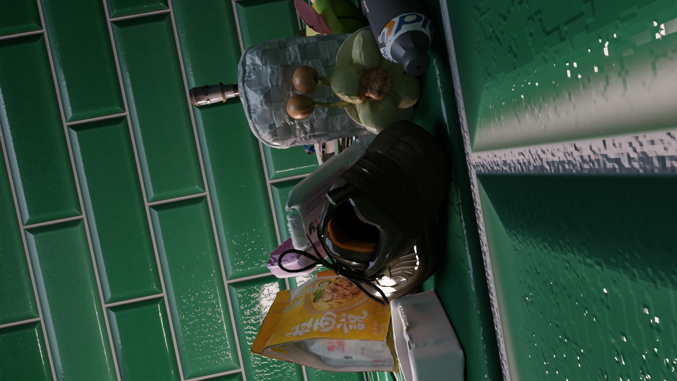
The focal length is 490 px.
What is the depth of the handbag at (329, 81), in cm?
47.5
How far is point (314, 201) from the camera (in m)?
0.514
